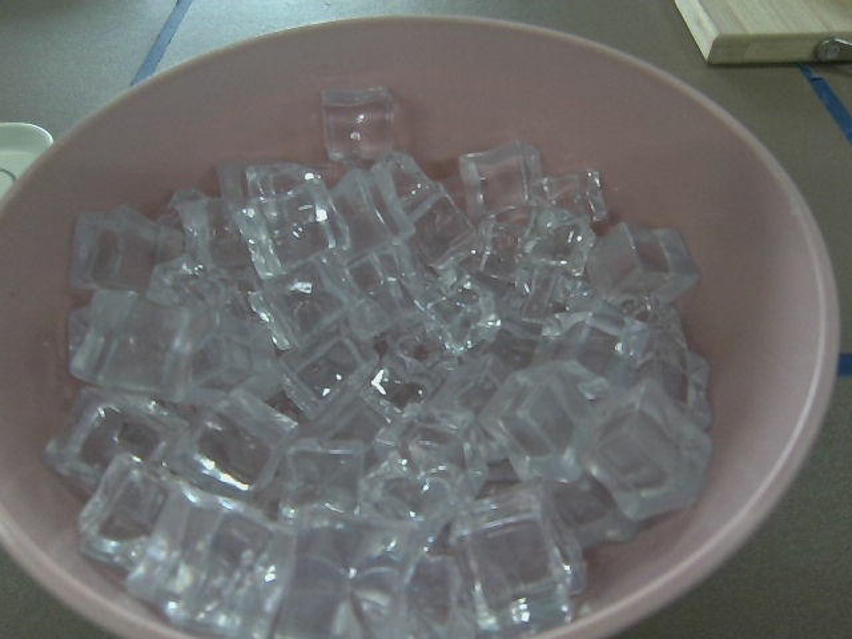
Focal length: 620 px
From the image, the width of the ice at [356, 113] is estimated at 2.4 centimeters.
